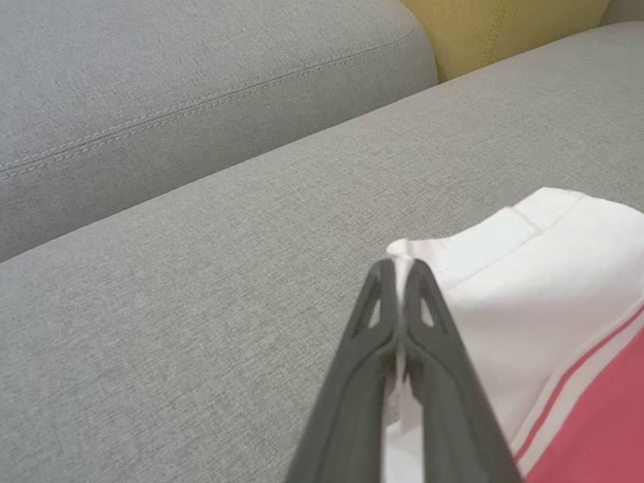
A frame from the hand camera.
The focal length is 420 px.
From the camera's point of view, which is nearer: the surface at [253, 97] or the surface at [287, 154]?
The surface at [287, 154]
How far back is the surface at [378, 34] relative to the surface at [115, 396], as seen by the camera? Use cm.
28.5 cm
is the surface at [272, 475] further away than 30 cm from cam
No
Which has more distance from the camera: the surface at [169, 142] or the surface at [549, 5]?
The surface at [549, 5]
